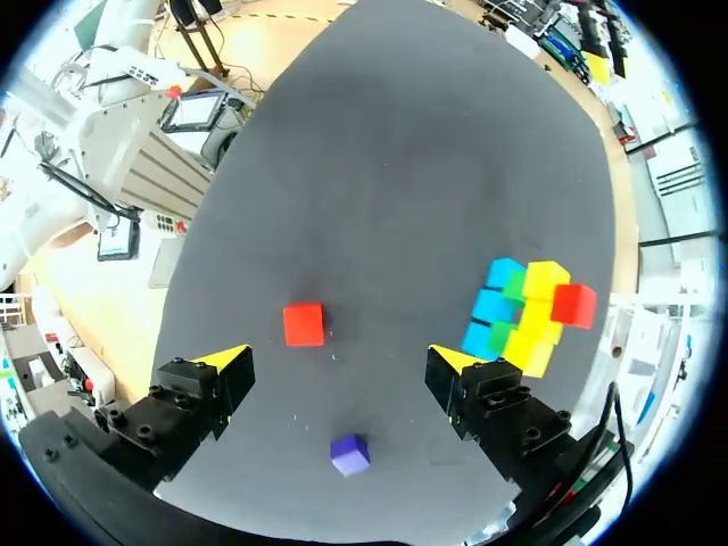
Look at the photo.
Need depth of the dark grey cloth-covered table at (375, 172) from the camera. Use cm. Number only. 22
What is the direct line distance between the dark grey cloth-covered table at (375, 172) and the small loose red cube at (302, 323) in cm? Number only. 15
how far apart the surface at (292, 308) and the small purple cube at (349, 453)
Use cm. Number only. 15
